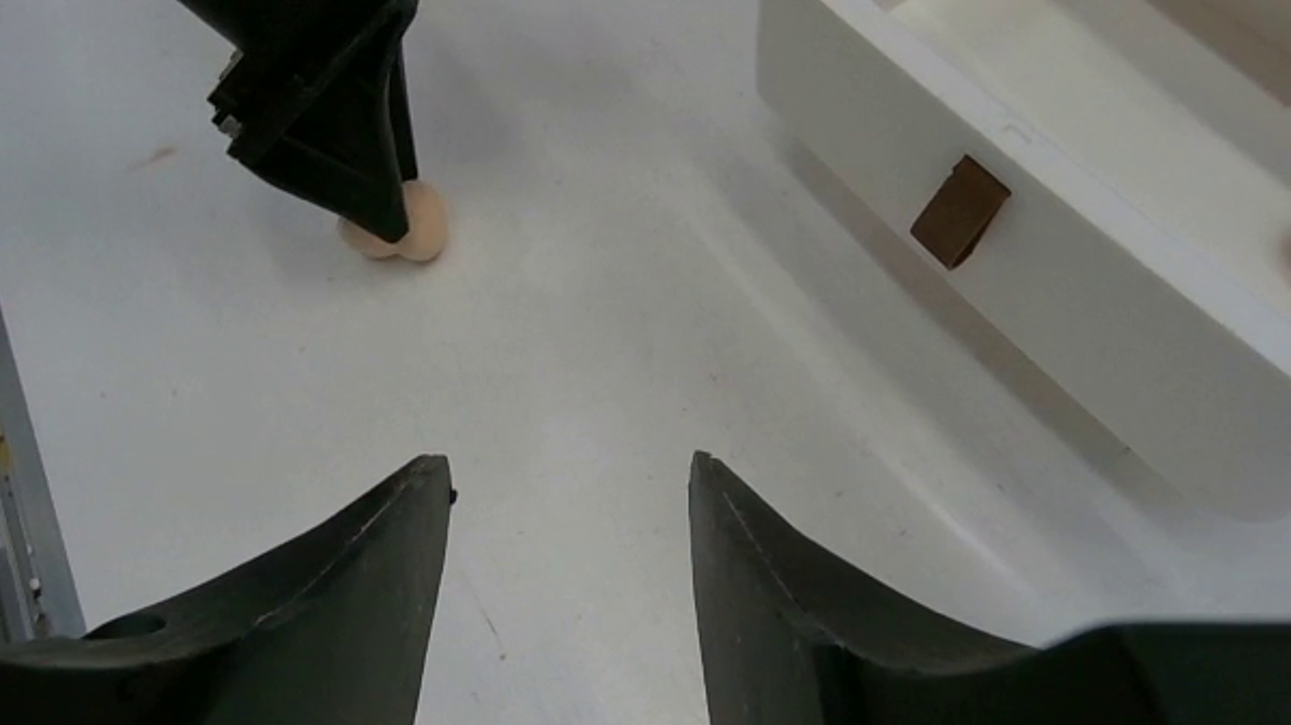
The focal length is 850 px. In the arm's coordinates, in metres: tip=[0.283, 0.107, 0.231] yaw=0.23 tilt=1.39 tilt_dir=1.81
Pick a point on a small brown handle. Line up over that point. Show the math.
Small brown handle: pixel (969, 201)
Going straight down, the gripper lands at: (616, 682)
Offset right in the image ≈ 0.123 m
Offset up in the image ≈ 0.131 m
Image right, in the arm's axes = (cos(yaw), sin(yaw)) = (cos(0.23), sin(0.23)) = (0.974, 0.228)
Image up, in the arm's axes = (-sin(yaw), cos(yaw)) = (-0.228, 0.974)
Move = offset right · image right + offset up · image up = 0.123 · (0.974, 0.228) + 0.131 · (-0.228, 0.974) = (0.090, 0.156) m
New position = tip + move = (0.283, 0.107) + (0.090, 0.156) = (0.373, 0.263) m
Distance to move = √(0.090² + 0.156²) = 0.180 m
Lined up before the move (within 0.02 m)? 0.180 ≥ 0.02, so no
